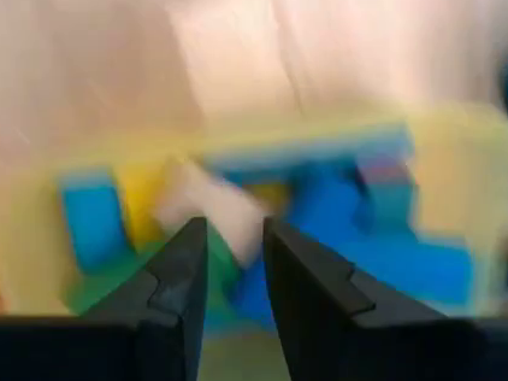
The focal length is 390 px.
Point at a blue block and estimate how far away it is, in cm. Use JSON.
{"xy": [89, 193], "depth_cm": 17.6}
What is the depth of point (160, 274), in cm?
7.0
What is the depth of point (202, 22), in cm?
17.1
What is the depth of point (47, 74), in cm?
17.1
